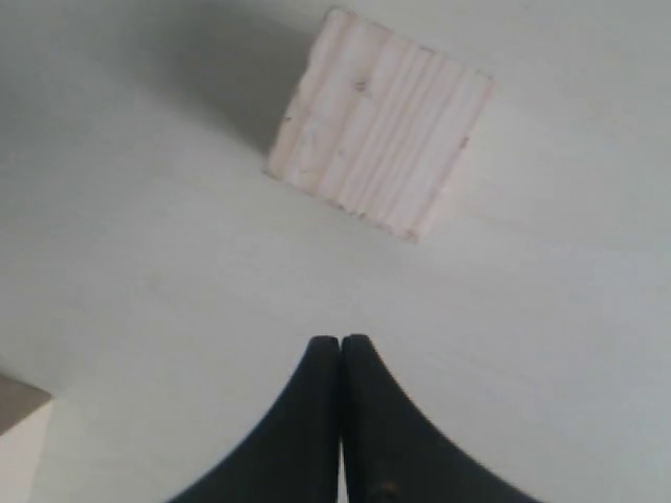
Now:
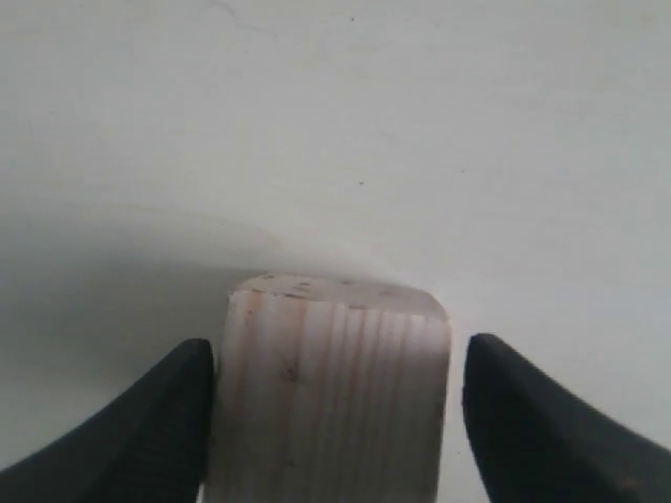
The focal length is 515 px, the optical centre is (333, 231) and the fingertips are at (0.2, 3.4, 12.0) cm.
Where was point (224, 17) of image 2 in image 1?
out of view
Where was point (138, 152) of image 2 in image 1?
out of view
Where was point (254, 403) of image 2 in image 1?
[325, 100]
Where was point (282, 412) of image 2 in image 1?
[345, 112]
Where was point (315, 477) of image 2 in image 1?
[355, 167]
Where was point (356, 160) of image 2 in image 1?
out of view
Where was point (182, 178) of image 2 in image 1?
out of view
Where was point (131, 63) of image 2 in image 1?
out of view
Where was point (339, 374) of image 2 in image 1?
[398, 97]
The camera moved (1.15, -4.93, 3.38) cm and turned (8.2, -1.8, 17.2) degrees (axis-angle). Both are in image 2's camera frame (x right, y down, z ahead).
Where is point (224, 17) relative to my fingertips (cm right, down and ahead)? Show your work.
In image 1: out of view, so can't triangulate
Depth: about 15.8 cm
Right of the camera = (x - centre x) * depth / focal length = (224 - 333) * 15.8 / 515 = -3.3 cm
Down from the camera = (y - centre y) * depth / focal length = (17 - 231) * 15.8 / 515 = -6.6 cm
Offset = (right, down, depth) - fingertips = (-3.3, -6.6, 15.8) - (0.2, 3.4, 12.0) = (-3.5, -10.0, 3.8) cm
Between the fingers? no
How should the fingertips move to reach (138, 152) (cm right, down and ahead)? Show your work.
In image 1: out of view, so can't triangulate
Depth: about 16.0 cm
Right of the camera = (x - centre x) * depth / focal length = (138 - 333) * 16.0 / 515 = -6.1 cm
Down from the camera = (y - centre y) * depth / focal length = (152 - 231) * 16.0 / 515 = -2.5 cm
Offset = (right, down, depth) - fingertips = (-6.1, -2.5, 16.0) - (0.2, 3.4, 12.0) = (-6.3, -5.9, 4.0) cm
Between the fingers? no
